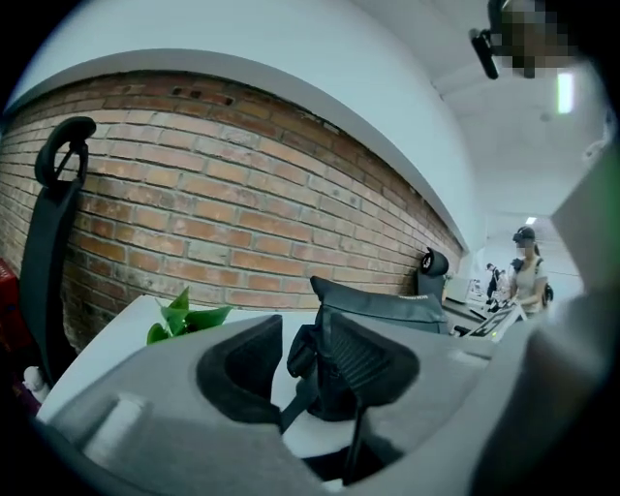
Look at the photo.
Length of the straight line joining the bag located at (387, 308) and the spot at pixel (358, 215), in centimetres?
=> around 42.5 centimetres
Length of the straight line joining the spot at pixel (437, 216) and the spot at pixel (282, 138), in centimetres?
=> around 124.7 centimetres
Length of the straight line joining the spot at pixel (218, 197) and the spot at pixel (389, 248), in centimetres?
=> around 75.4 centimetres
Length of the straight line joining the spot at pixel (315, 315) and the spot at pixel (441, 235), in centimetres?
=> around 131.9 centimetres
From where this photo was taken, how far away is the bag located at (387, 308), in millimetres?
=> around 216 millimetres
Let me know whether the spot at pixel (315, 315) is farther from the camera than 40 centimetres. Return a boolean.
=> true
